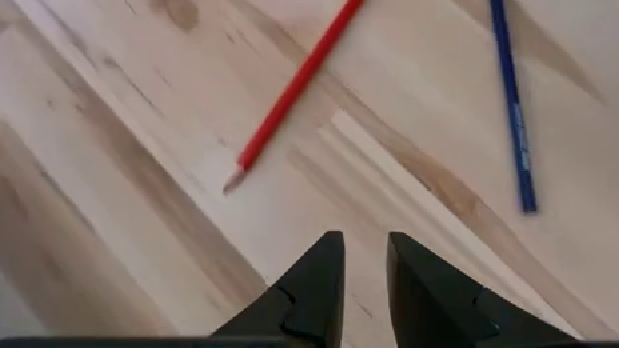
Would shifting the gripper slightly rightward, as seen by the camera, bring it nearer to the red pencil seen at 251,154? no
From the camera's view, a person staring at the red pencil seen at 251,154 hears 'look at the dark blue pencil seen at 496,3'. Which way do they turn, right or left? right
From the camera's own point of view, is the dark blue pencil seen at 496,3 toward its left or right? right
